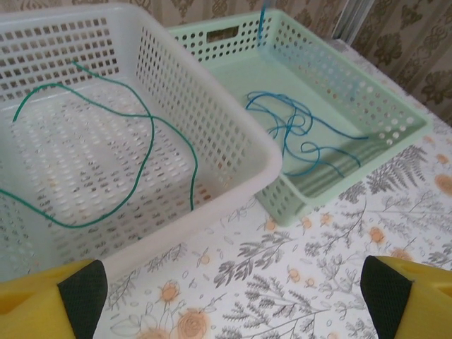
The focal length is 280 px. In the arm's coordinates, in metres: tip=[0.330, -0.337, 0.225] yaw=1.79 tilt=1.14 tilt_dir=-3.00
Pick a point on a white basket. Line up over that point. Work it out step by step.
White basket: pixel (233, 152)
Where the gripper would land: below the image
Gap right in the image ~ 0.026 m
Gap up in the image ~ 0.181 m
Image right, in the arm's axes = (cos(yaw), sin(yaw)) = (cos(1.79), sin(1.79)) = (-0.217, 0.976)
Image up, in the arm's axes = (-sin(yaw), cos(yaw)) = (-0.976, -0.217)
Move = gap right * image right + gap up * image up = 0.026 * (-0.217, 0.976) + 0.181 * (-0.976, -0.217) = (-0.182, -0.014) m
New position = tip + move = (0.330, -0.337) + (-0.182, -0.014) = (0.148, -0.351) m
Length of the move = sqrt((-0.182)**2 + (-0.014)**2) = 0.183 m
Already lined up (within 0.02 m)? 0.183 >= 0.02, so no
